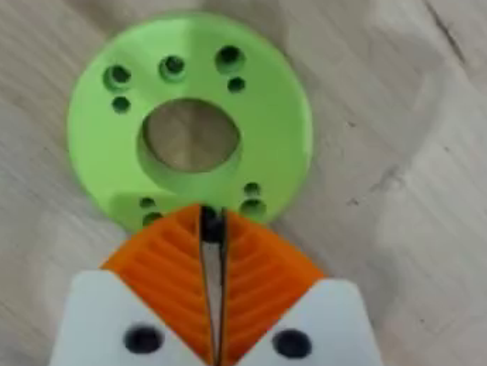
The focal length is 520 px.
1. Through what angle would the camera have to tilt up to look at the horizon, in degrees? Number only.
64
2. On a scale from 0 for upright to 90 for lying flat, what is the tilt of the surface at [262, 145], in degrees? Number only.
88
